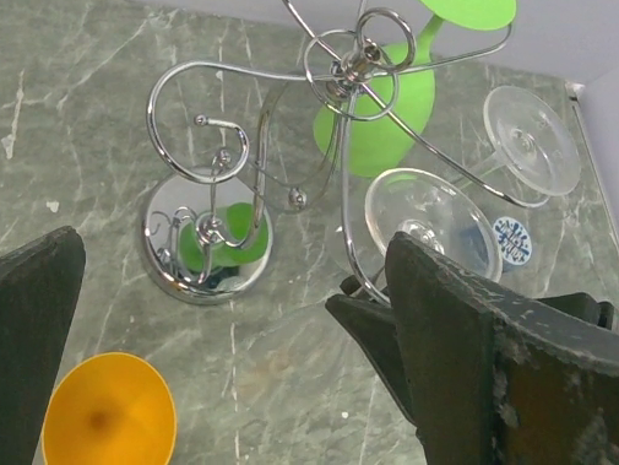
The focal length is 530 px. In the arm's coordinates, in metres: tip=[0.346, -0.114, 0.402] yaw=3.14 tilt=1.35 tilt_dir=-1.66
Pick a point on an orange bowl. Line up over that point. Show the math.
Orange bowl: pixel (109, 422)
Spot straight below the gripper: (100, 366)
Gap right in the picture ≈ 0.005 m
Gap up in the picture ≈ -0.047 m
Picture right, in the arm's axes = (cos(yaw), sin(yaw)) = (cos(3.14), sin(3.14)) = (-1.000, 0.002)
Picture up, in the arm's axes = (-sin(yaw), cos(yaw)) = (-0.002, -1.000)
Move = gap right · picture right + gap up · picture up = 0.005 · (-1.000, 0.002) + (-0.047) · (-0.002, -1.000) = (-0.005, 0.047) m
Target = tip + move = (0.346, -0.114) + (-0.005, 0.047) = (0.341, -0.067) m
Length of the move = √((-0.005)² + 0.047²) = 0.047 m
Lined up before moving (within 0.02 m)? 0.047 ≥ 0.02, so no
